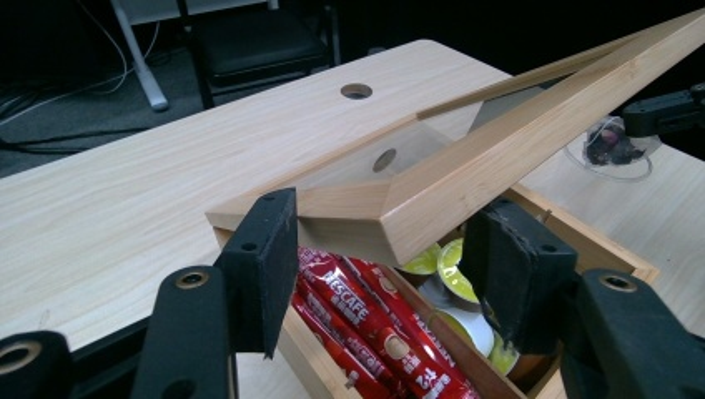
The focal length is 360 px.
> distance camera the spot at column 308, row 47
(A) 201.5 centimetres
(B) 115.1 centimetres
B
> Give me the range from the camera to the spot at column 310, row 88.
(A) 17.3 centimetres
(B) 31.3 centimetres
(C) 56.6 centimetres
C
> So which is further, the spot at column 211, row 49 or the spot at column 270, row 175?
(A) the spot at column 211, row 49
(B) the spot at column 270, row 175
A
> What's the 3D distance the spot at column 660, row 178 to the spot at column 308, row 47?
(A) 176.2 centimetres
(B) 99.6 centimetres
B
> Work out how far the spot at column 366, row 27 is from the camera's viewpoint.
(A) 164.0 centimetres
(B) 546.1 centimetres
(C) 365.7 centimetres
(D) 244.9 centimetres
A
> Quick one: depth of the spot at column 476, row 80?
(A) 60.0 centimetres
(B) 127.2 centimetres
A
